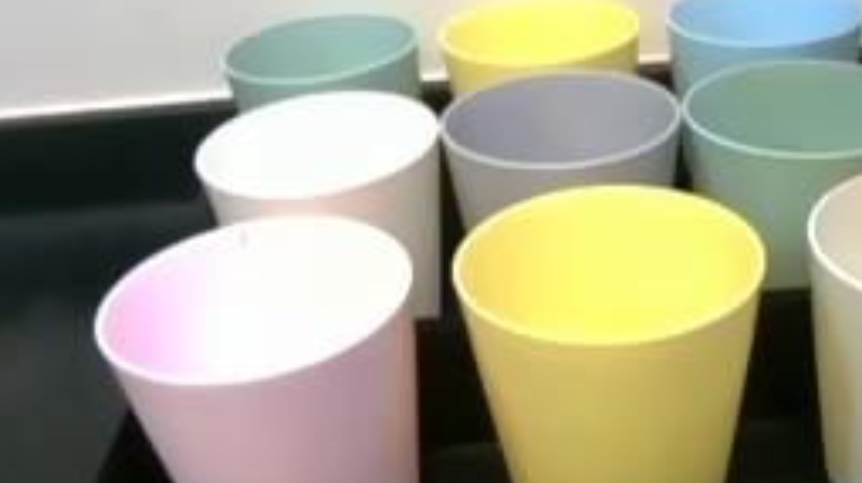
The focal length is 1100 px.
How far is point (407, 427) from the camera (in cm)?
28.6
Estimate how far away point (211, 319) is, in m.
0.293
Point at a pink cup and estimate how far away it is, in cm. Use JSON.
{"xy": [258, 319], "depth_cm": 30.0}
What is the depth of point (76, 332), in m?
0.423
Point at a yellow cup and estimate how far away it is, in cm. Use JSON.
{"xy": [610, 271], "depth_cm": 31.1}
